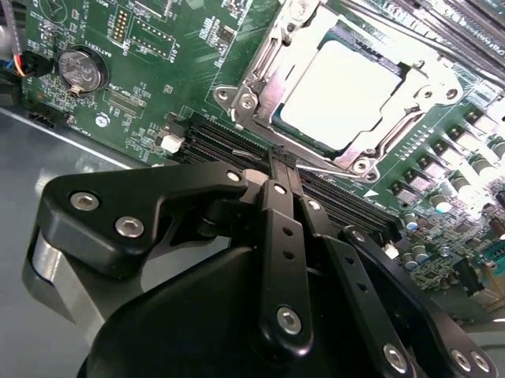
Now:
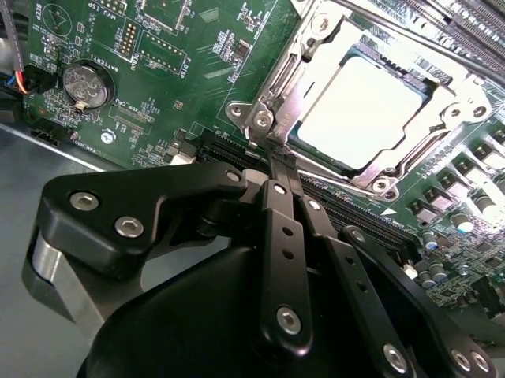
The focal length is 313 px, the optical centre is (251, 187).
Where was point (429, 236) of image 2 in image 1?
[410, 217]
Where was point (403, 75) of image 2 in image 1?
[378, 58]
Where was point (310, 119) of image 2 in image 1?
[292, 101]
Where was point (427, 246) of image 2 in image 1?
[408, 227]
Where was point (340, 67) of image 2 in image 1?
[318, 50]
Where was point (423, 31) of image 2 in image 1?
[395, 16]
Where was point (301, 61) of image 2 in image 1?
[282, 45]
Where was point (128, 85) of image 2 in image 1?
[120, 70]
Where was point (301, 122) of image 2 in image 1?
[283, 104]
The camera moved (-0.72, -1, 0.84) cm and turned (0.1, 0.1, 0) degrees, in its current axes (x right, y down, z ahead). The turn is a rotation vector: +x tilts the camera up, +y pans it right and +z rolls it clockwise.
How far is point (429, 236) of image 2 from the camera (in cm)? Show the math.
Same point in image 1: (410, 217)
Lens distortion: small
With the camera's turn undone = (410, 217) rotated by (-0.1, -0.1, 0) degrees = (409, 218)
Parallax in x = 409 - 429 = -20 px
Pixels from centre = 409 - 251 = 158 px
Depth = (focal length * move right - pixels from centre * move ahead) / parallax = (313 * (-0.72) - 158 * 0.84) / (-20) = (-225.36 - 132.72) / (-20) = -358.08 / (-20) = 17.9 cm
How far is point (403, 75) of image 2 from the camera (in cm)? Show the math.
Same point in image 1: (378, 58)
Lens distortion: small
With the camera's turn undone = (378, 58) rotated by (-0.1, -0.1, 0) degrees = (377, 59)
Parallax in x = 377 - 403 = -26 px
Pixels from centre = 377 - 251 = 126 px
Depth = (focal length * move right - pixels from centre * move ahead) / parallax = (313 * (-0.72) - 126 * 0.84) / (-26) = (-225.36 - 105.84) / (-26) = -331.2 / (-26) = 12.7 cm
